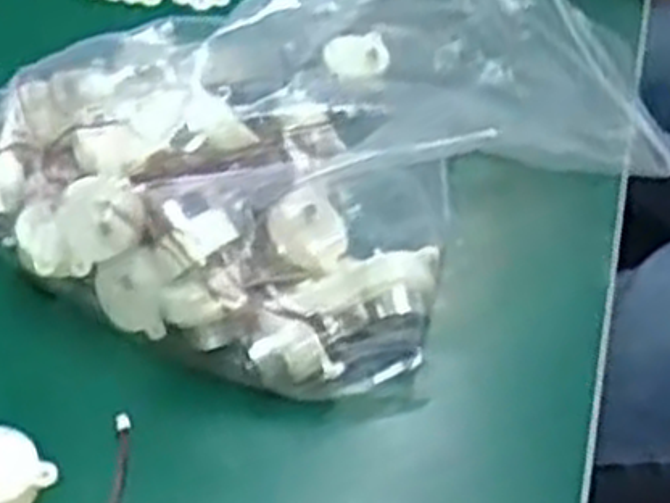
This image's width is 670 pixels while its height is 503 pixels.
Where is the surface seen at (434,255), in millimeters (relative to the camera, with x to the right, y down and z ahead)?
(39, 2, 490)

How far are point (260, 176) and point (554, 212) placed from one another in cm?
14.4

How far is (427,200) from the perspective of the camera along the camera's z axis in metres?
0.51

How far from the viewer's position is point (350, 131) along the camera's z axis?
0.55m

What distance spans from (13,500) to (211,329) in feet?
0.34

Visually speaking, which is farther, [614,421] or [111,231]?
[614,421]

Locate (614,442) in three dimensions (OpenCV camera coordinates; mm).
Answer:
(166, 114, 738)

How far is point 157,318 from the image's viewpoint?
1.536 feet

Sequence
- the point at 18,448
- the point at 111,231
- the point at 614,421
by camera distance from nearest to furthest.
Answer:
the point at 18,448, the point at 111,231, the point at 614,421

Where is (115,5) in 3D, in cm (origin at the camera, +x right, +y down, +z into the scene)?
(-11.7, -13.0, 64.5)

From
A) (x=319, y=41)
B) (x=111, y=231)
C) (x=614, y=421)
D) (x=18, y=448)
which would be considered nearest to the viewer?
(x=18, y=448)

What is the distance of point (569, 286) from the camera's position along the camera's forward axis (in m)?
0.55

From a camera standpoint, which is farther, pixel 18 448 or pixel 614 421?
pixel 614 421

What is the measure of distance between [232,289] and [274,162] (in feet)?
0.23

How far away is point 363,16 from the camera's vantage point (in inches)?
24.87

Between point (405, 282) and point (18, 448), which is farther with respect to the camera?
point (405, 282)

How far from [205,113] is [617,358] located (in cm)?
37.3

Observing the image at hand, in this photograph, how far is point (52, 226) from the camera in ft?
1.55

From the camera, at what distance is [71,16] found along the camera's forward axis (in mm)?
632

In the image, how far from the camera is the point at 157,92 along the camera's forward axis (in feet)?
1.65

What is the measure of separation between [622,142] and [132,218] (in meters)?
0.26

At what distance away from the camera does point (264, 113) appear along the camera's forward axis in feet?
1.83

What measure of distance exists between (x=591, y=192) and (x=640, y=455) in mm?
228
